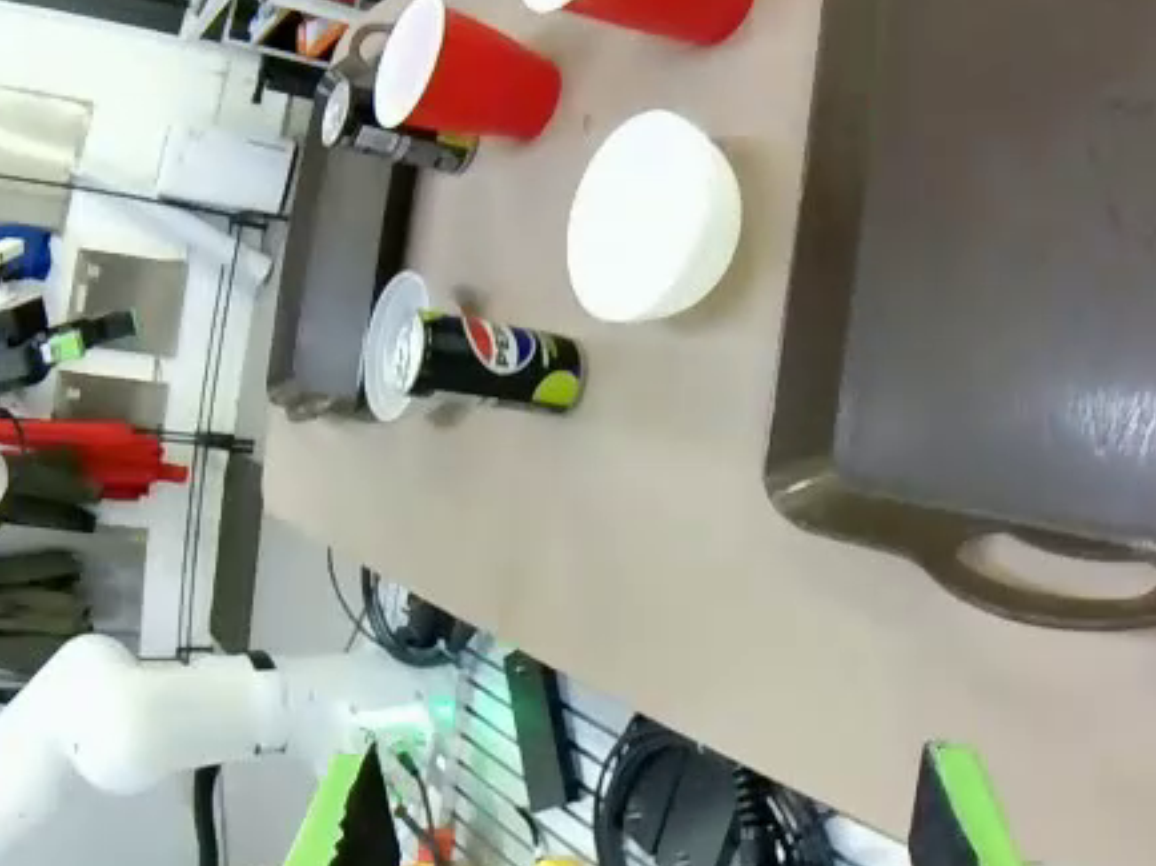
Input: Of the black can @ 446,355 and the tray @ 1125,305, which is a longer way from the camera?
(A) the tray
(B) the black can
Output: B
Input: How wide must the gripper open to fit around the black can @ 446,355?
(A) 1.0cm
(B) 2.1cm
(C) 4.4cm
(D) 0.5cm
Output: C
Input: Longest visible extent of the black can @ 446,355?
(A) 7.3cm
(B) 4.6cm
(C) 11.6cm
Output: C
Input: what's the real distance the black can @ 446,355 to the tray @ 1125,305
(A) 11.2cm
(B) 35.5cm
(C) 24.2cm
(D) 16.4cm
Output: B
